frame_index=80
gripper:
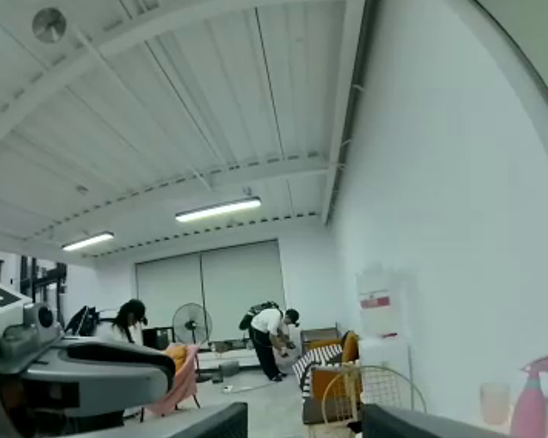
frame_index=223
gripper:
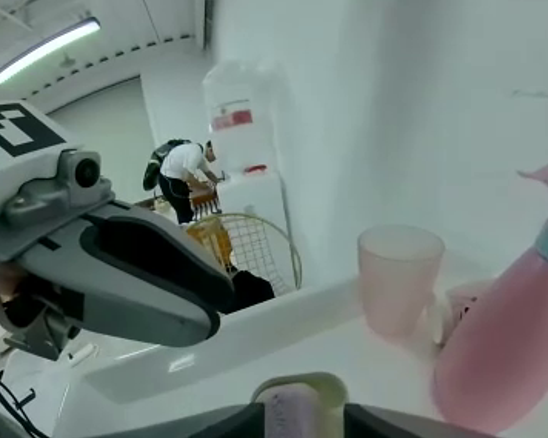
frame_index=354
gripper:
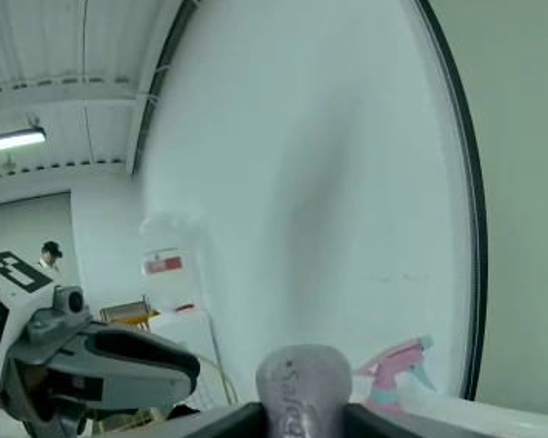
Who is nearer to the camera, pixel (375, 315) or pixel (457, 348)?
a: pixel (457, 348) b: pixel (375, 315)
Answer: a
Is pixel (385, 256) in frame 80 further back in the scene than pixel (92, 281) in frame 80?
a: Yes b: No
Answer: b
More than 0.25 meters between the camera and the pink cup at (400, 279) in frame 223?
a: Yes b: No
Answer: b
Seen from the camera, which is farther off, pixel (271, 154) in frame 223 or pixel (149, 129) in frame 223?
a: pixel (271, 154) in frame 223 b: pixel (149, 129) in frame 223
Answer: b
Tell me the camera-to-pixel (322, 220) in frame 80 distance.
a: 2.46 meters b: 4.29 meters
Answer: b
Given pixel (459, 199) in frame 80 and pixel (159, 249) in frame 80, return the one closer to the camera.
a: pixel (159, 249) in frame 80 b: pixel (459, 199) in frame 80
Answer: b
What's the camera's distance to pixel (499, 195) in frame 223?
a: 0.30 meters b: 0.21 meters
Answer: b
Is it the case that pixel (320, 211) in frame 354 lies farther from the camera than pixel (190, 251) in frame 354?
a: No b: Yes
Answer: a
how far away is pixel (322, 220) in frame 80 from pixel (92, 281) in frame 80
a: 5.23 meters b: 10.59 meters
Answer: a
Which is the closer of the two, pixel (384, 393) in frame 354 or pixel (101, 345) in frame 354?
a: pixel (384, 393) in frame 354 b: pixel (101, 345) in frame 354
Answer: b
